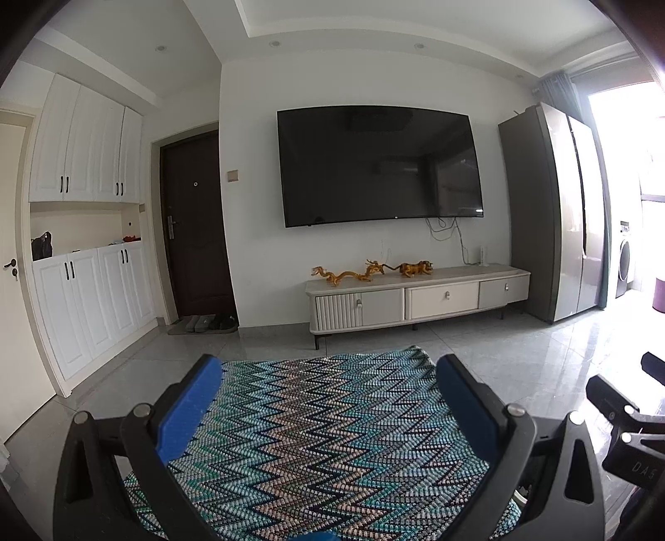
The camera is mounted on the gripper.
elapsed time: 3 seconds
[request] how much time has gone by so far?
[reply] 3 seconds
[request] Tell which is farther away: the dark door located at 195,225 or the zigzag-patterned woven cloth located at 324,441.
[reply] dark door
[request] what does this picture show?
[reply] a home living room seen from a robot's camera, with its black arms reaching over a zigzag-patterned cloth.
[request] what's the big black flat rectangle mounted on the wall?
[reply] a tv
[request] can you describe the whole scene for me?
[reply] it's a bright living room with white walls and a shiny grey tiled floor, with a big screen on the wall above a low cabinet. there's a dark door and white cupboards on the left, and a tall fridge by a bright doorway on the right. a zigzag-patterned cloth fills the foreground, with black robot arms on either side.
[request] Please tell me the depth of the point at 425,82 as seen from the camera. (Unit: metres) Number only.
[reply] 1.56
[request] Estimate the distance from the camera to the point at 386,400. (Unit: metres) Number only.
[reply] 0.45
